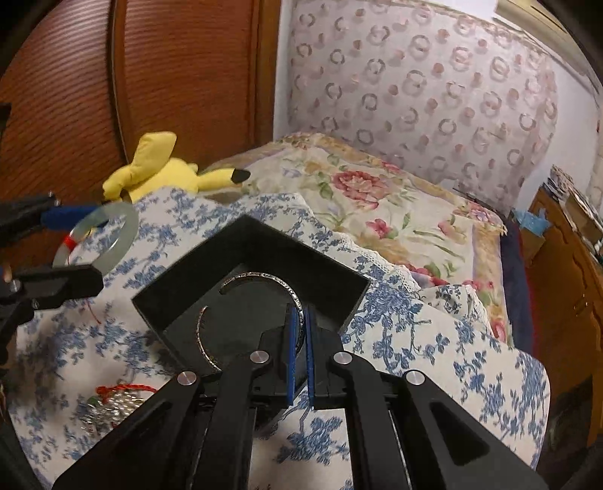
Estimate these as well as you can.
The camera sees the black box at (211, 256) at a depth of 0.19 metres.
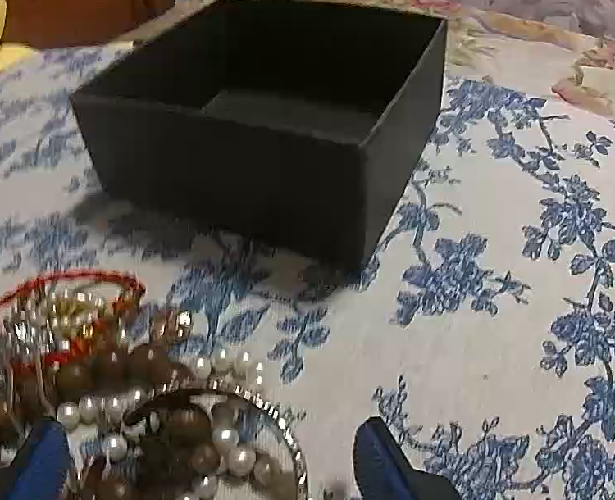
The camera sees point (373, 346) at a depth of 0.17 metres.
